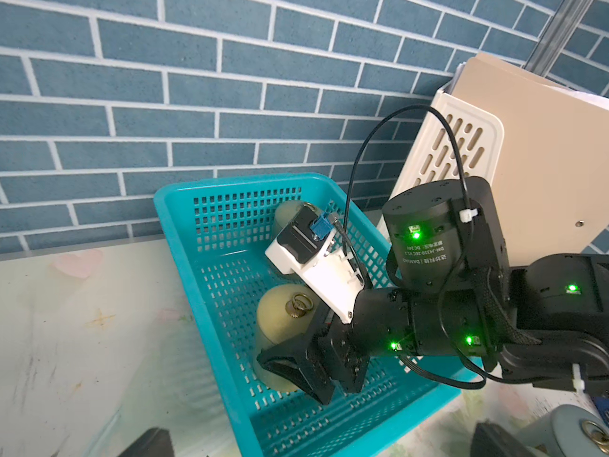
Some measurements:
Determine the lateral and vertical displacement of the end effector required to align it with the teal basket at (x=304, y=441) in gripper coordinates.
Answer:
Shift 1.8 cm left and 22.8 cm down.
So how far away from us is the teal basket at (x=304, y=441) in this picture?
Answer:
Depth: 33.0 cm.
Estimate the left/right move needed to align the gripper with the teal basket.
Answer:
Maybe 1.8 cm left.
